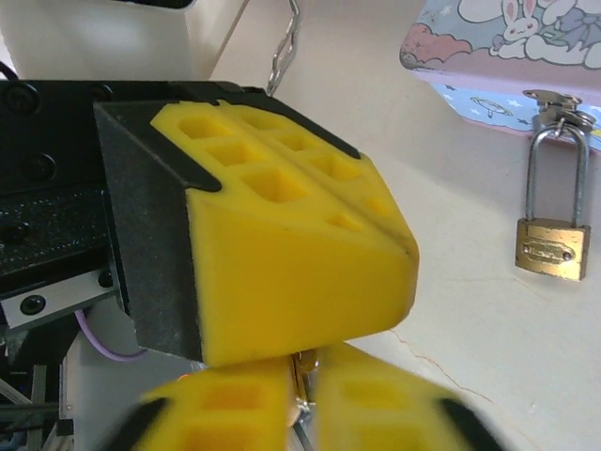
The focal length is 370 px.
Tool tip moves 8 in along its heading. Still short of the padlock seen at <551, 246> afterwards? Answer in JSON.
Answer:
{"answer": false}
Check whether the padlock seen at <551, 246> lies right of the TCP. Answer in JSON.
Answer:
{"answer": true}
